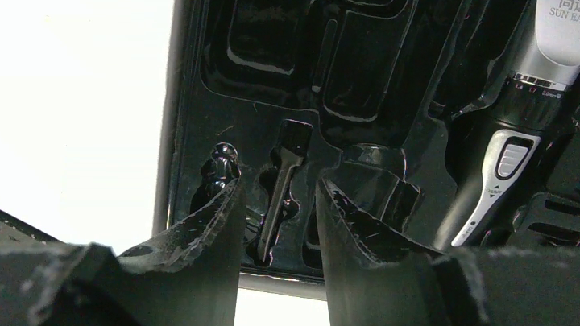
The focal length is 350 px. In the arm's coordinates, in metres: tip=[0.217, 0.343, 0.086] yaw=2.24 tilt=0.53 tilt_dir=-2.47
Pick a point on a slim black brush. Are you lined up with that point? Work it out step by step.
Slim black brush: at (283, 180)
Going straight down, the gripper lands at: (281, 165)
Gap right in the image ≈ 0.002 m
Gap up in the image ≈ -0.008 m
Image right, in the arm's axes = (cos(yaw), sin(yaw)) = (cos(2.24), sin(2.24)) = (-0.620, 0.784)
Image up, in the arm's axes = (-sin(yaw), cos(yaw)) = (-0.784, -0.620)
Move = gap right · image right + gap up · image up = 0.002 · (-0.620, 0.784) + (-0.008) · (-0.784, -0.620) = (0.005, 0.007) m
Goal = tip + move = (0.217, 0.343) + (0.005, 0.007) = (0.222, 0.350) m
Distance to move = √(0.005² + 0.007²) = 0.009 m
Lined up (within 0.02 m)? 0.009 < 0.02, so yes
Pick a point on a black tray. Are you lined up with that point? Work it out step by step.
Black tray: at (212, 124)
Going straight down, the gripper lands at: (281, 165)
Gap right in the image ≈ -0.032 m
Gap up in the image ≈ 0.021 m
Image right, in the arm's axes = (cos(yaw), sin(yaw)) = (cos(2.24), sin(2.24)) = (-0.620, 0.784)
Image up, in the arm's axes = (-sin(yaw), cos(yaw)) = (-0.784, -0.620)
Move = gap right · image right + gap up · image up = -0.032 · (-0.620, 0.784) + 0.021 · (-0.784, -0.620) = (0.003, -0.038) m
Goal = tip + move = (0.217, 0.343) + (0.003, -0.038) = (0.220, 0.305) m
Distance to move = √(0.003² + (-0.038)²) = 0.038 m
Lined up (within 0.02 m)? 0.038 ≥ 0.02, so no
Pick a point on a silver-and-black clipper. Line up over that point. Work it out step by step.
Silver-and-black clipper: at (538, 80)
Going straight down, the gripper lands at: (281, 165)
Gap right in the image ≈ 0.118 m
Gap up in the image ≈ 0.042 m
Image right, in the arm's axes = (cos(yaw), sin(yaw)) = (cos(2.24), sin(2.24)) = (-0.620, 0.784)
Image up, in the arm's axes = (-sin(yaw), cos(yaw)) = (-0.784, -0.620)
Move = gap right · image right + gap up · image up = 0.118 · (-0.620, 0.784) + 0.042 · (-0.784, -0.620) = (-0.106, 0.066) m
Goal = tip + move = (0.217, 0.343) + (-0.106, 0.066) = (0.111, 0.409) m
Distance to move = √((-0.106)² + 0.066²) = 0.125 m
Lined up already (within 0.02 m)? 0.125 ≥ 0.02, so no
